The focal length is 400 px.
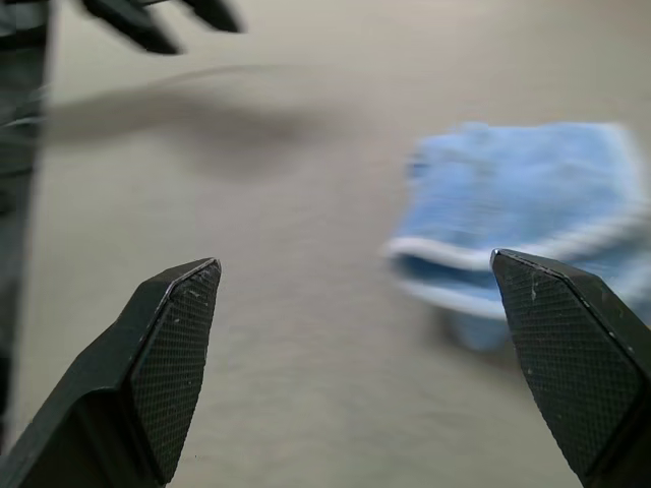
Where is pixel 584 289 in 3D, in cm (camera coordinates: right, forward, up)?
(4.8, 7.2, -0.8)

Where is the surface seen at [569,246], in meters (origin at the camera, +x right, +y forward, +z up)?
(0.108, 0.172, -0.001)

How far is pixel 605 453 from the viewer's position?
63mm

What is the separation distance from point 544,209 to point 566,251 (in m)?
0.023

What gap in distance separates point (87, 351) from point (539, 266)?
8.6cm

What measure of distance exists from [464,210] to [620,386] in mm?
137

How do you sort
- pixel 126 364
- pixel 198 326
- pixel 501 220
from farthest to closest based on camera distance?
1. pixel 501 220
2. pixel 198 326
3. pixel 126 364

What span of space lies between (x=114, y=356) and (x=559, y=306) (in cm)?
7.8

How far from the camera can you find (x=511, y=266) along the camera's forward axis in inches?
3.74

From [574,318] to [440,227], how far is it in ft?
0.378

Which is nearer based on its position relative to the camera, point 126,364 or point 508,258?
point 126,364

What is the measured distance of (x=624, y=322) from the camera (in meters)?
0.065

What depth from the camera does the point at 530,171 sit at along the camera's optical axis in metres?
0.198

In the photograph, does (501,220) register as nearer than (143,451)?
No

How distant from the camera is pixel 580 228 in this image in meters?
0.176

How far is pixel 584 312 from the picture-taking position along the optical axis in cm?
6.9

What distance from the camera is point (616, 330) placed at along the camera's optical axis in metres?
0.063

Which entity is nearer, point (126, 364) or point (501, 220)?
point (126, 364)

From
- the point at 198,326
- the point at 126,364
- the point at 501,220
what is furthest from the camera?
the point at 501,220

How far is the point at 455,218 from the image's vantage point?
0.615 feet

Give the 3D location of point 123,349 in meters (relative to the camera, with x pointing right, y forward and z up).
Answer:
(-0.030, 0.061, -0.016)

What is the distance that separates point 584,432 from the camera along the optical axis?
6.8cm
